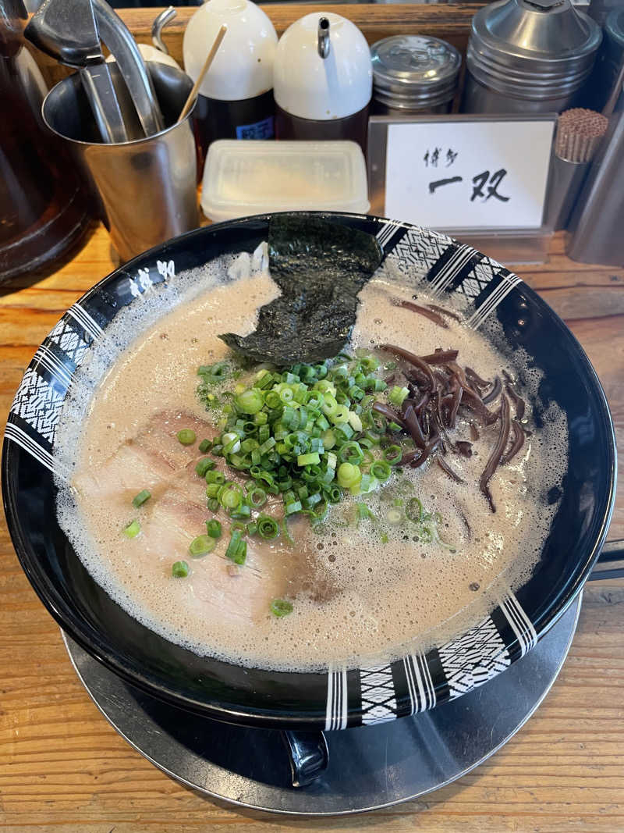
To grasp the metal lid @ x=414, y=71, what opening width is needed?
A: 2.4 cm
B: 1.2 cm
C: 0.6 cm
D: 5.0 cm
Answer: D
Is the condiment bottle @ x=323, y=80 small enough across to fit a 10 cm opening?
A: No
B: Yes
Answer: B
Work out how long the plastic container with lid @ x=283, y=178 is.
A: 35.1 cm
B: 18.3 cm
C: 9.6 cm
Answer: C
